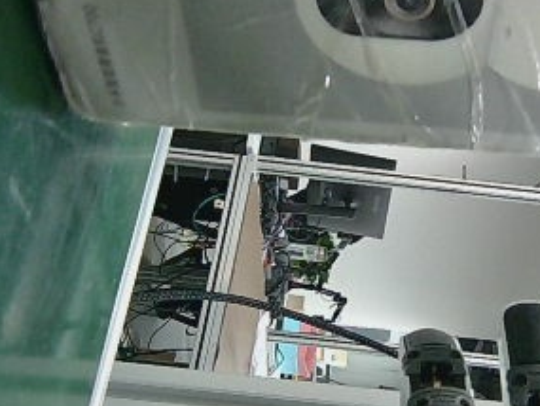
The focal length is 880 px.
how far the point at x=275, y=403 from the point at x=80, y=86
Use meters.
0.230 meters.
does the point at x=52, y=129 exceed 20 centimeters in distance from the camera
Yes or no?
Yes.
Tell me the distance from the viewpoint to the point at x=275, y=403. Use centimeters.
41.3 centimeters.
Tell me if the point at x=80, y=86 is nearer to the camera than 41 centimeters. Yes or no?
Yes.
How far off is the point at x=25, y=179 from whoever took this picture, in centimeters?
22.3 centimeters.
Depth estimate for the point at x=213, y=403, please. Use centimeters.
41.5 centimeters.
